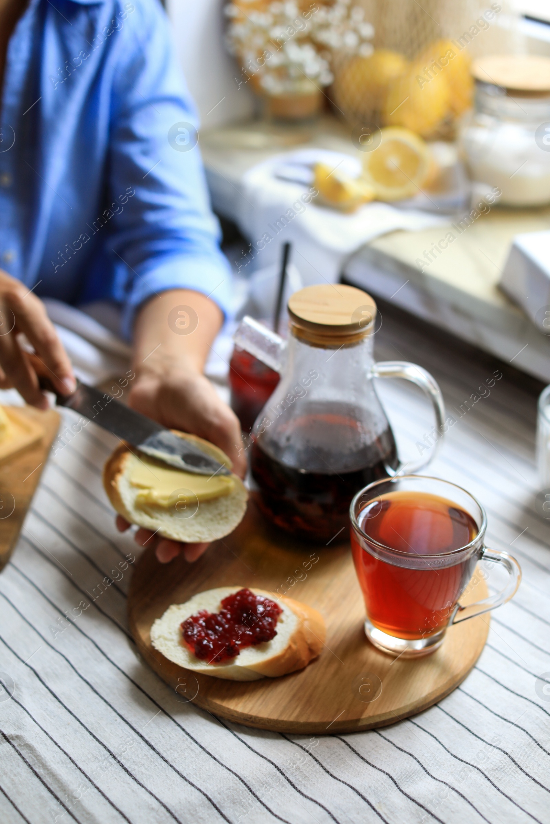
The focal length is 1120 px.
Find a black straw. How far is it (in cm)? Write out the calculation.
Pixel: (281, 286)
Edge pixels: (275, 331), (287, 243)
Span in the image = sqrt((287 - 275)^2 + (331 - 243)^2) = 89 px
True span: about 6.8 cm
Depth = focal length * true span / span in the image = 1120 * 6.8 / 89 = 85.6 cm
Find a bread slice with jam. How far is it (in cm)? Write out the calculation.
Pixel: (250, 659)
Edge pixels: (151, 634), (324, 641)
Span in the image = sqrt((324 - 151)^2 + (641 - 634)^2) = 173 px
True span: about 10.2 cm
Depth = focal length * true span / span in the image = 1120 * 10.2 / 173 = 66.0 cm
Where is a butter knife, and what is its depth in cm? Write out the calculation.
Pixel: (138, 430)
Edge pixels: (40, 377), (230, 473)
Span in the image = sqrt((230 - 40)^2 + (473 - 377)^2) = 213 px
True span: about 14.2 cm
Depth = focal length * true span / span in the image = 1120 * 14.2 / 213 = 74.7 cm
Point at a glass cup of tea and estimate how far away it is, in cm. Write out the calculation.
Pixel: (419, 560)
Edge pixels: (416, 476), (424, 654)
Span in the image = sqrt((424 - 416)^2 + (654 - 476)^2) = 178 px
True span: about 10.5 cm
Depth = focal length * true span / span in the image = 1120 * 10.5 / 178 = 66.1 cm
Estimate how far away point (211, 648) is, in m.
0.646
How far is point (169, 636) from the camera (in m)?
0.664
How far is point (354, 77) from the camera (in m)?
1.188
